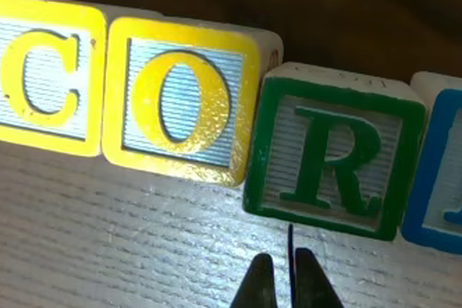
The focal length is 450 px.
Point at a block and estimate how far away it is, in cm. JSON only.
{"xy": [340, 120], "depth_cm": 8.2}
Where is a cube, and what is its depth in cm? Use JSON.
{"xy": [188, 64], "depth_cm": 8.5}
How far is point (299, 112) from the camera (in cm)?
8.3
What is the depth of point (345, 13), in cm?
10.7
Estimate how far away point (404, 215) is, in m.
0.083
